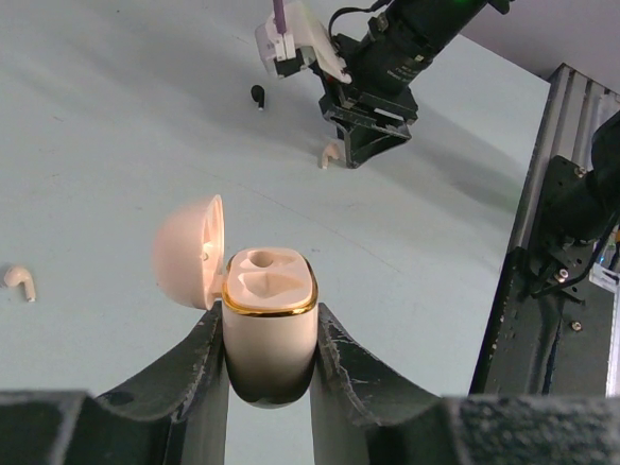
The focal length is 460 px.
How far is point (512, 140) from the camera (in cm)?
58.6
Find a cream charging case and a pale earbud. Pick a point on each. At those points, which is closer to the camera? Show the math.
Cream charging case: pixel (264, 286), depth ≈ 10.4 cm
Pale earbud: pixel (18, 276), depth ≈ 36.1 cm
Compare the depths: 10.4 < 36.1
Answer: cream charging case
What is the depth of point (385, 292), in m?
0.439
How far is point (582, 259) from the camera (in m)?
0.500
